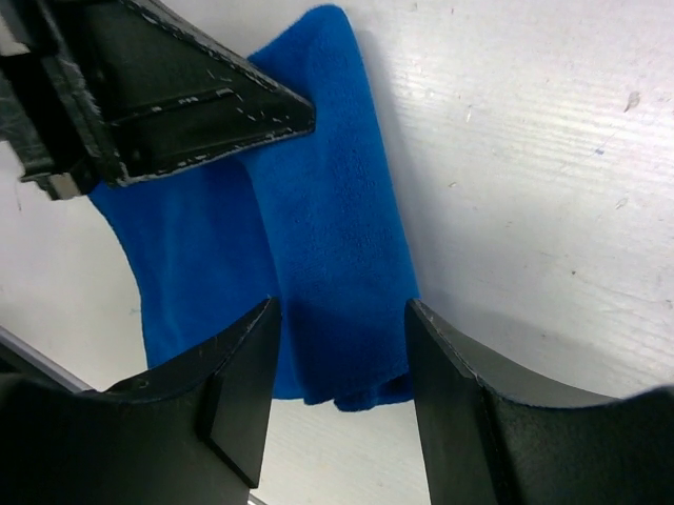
Out of pixel (388,467) and pixel (277,133), which is closer in?
A. pixel (277,133) B. pixel (388,467)
A
What's the range from the camera to pixel (325,229)?
A. 17 cm B. 29 cm
A
How far is pixel (184,93) from me, looking through this camera?
A. 16 cm B. 33 cm
A
Identify the one closer to the camera: pixel (319,154) or pixel (197,376).
A. pixel (197,376) B. pixel (319,154)
A
Say whether pixel (407,460) is located less than 40 cm from the camera that shot this.
A. Yes B. No
A
For the log: distance between pixel (277,133) and pixel (388,467)?
A. 18 cm B. 50 cm C. 85 cm D. 30 cm
A
